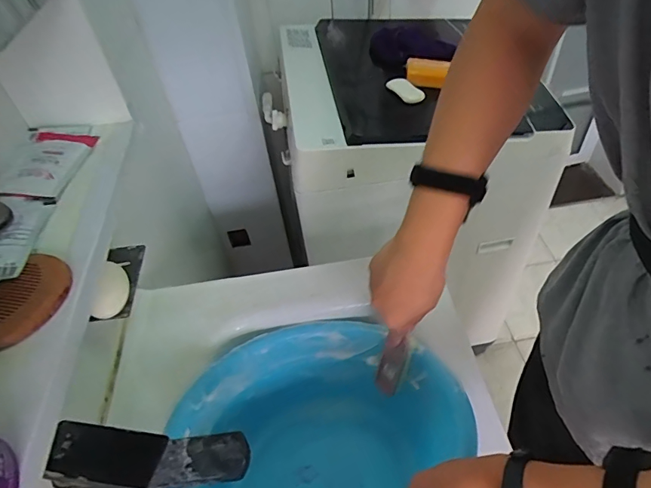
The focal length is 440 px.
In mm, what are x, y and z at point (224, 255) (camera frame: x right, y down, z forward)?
(-312, 35, 1404)

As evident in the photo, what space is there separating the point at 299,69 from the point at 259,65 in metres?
0.337

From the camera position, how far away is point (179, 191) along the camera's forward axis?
1.162 meters

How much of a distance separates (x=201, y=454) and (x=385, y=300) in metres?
0.237

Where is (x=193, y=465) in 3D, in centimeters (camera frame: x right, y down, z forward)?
(-12.2, 20.7, 42.2)

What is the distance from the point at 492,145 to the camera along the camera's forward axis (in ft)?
1.391

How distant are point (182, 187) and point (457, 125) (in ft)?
2.941

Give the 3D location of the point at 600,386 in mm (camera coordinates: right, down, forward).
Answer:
(273, 142, 412)

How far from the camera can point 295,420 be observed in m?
0.622

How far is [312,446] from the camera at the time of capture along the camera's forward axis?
59.8 centimetres

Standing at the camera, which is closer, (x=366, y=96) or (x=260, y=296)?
(x=260, y=296)

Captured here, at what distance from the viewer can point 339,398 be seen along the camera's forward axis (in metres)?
0.648

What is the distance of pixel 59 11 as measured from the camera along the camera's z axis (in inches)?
16.51

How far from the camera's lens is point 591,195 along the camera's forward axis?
6.243ft

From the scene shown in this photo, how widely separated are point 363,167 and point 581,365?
480 mm

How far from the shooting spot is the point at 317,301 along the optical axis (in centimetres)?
67.6

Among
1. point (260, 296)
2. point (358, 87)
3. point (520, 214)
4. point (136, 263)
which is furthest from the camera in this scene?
point (358, 87)

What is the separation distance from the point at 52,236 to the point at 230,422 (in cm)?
34.9

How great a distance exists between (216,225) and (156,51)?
48.8 centimetres

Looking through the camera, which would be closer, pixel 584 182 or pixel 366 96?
pixel 366 96

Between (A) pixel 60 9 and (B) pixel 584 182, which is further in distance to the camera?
(B) pixel 584 182

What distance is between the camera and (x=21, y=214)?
1.231ft

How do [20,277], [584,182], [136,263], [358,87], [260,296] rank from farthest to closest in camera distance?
[584,182], [358,87], [260,296], [136,263], [20,277]
